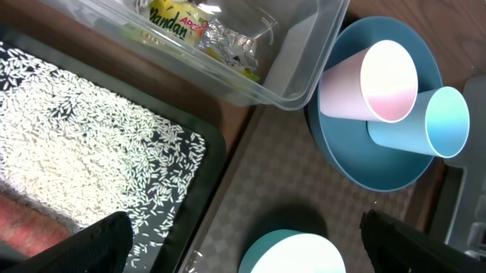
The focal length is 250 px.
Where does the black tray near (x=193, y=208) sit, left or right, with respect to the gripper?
left
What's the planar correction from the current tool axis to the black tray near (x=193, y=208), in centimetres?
left 5.2 centimetres / down 10.1 centimetres
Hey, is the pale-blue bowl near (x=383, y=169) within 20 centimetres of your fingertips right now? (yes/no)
no
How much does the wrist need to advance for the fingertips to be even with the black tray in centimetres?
about 12.0 centimetres
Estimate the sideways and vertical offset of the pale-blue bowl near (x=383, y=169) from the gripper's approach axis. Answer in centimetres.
right 17.9 centimetres / down 10.5 centimetres
